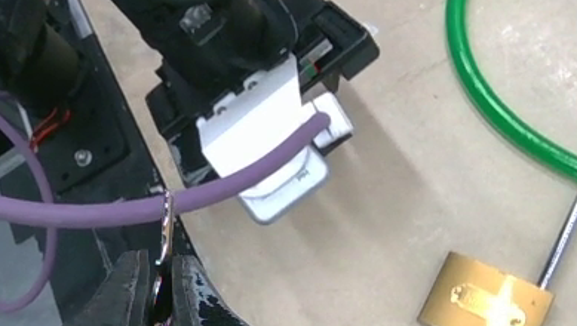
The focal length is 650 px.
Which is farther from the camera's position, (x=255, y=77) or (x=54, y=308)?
(x=54, y=308)

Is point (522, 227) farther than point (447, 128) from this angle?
No

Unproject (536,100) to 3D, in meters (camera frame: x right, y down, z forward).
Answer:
(0.147, -0.038, 0.424)

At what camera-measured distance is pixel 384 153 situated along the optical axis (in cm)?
43.7

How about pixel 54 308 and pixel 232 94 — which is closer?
pixel 232 94

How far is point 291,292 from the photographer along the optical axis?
1.372ft

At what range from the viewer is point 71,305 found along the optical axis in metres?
0.446

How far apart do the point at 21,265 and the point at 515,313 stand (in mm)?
339

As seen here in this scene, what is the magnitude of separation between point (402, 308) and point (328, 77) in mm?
152

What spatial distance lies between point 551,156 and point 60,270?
13.13 inches

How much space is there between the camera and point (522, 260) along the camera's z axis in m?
0.393

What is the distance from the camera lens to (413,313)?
396mm

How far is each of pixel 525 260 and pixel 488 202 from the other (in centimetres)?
3.9

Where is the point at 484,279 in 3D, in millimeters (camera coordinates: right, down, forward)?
(105, 64, 379)

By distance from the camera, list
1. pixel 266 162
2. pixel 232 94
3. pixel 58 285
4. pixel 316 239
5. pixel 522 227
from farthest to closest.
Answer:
pixel 58 285 > pixel 316 239 > pixel 522 227 > pixel 232 94 > pixel 266 162

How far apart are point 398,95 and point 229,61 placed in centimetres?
16.2

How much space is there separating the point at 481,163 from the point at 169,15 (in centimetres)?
21.8

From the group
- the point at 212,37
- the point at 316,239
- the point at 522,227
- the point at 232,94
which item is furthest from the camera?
the point at 316,239

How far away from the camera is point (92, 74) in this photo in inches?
20.31

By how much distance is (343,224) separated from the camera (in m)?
0.426

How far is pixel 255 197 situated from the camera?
0.288 metres

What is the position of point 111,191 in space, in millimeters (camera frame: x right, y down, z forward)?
(-134, 22, 475)

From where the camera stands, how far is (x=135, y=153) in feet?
1.587
